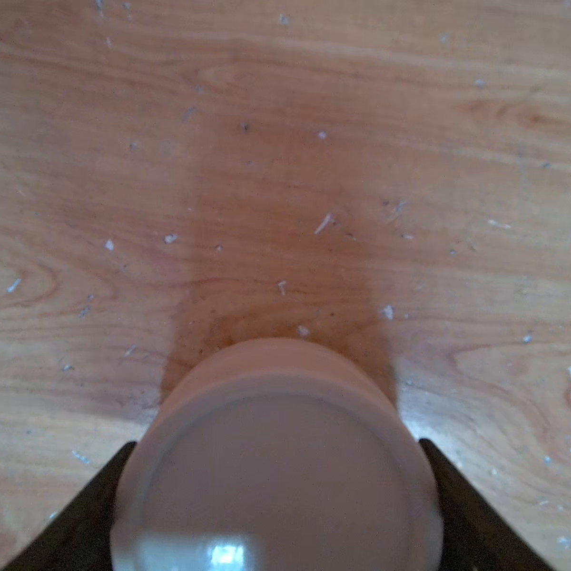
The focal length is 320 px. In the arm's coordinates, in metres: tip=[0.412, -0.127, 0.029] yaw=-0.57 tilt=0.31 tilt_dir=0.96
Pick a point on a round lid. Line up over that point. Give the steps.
Round lid: pixel (281, 474)
Where the gripper would land: (276, 457)
Error right in the image ≈ 0.001 m
Error up in the image ≈ 0.015 m (as if seen from straight overhead; perspective puts the point's pixel below the landing spot)
Image right, in the arm's axes = (cos(yaw), sin(yaw)) = (cos(-0.57), sin(-0.57)) = (0.842, -0.540)
Image up, in the arm's axes = (-sin(yaw), cos(yaw)) = (0.540, 0.842)
Move = error right × image right + error up × image up = 0.001 × (0.842, -0.540) + 0.015 × (0.540, 0.842) = (0.009, 0.012) m
New position = tip + move = (0.412, -0.127) + (0.009, 0.012) = (0.421, -0.115) m
Distance to move = √(0.009² + 0.012²) = 0.015 m
Lined up already (within 0.02 m)? 0.015 < 0.02, so yes
